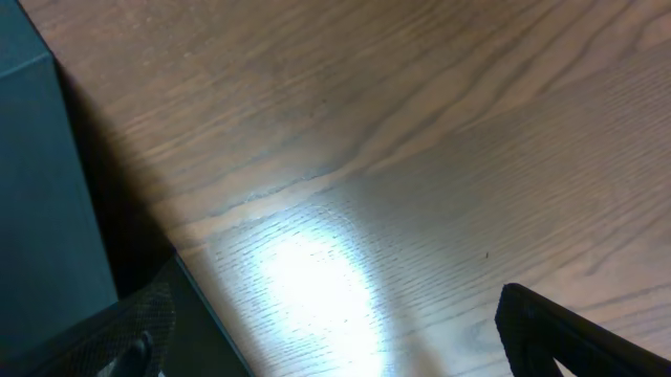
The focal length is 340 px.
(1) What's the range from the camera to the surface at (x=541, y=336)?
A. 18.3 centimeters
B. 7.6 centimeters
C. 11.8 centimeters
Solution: B.
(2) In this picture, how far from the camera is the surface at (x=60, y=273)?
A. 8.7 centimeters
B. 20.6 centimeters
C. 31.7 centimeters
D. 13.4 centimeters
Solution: B.
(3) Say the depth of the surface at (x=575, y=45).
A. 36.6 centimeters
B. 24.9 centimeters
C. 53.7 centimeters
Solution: B.
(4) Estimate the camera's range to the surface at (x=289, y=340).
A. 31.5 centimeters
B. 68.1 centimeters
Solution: A.
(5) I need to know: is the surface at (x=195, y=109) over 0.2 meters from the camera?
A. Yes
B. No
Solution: A.
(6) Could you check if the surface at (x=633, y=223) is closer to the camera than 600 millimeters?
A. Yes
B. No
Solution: A.
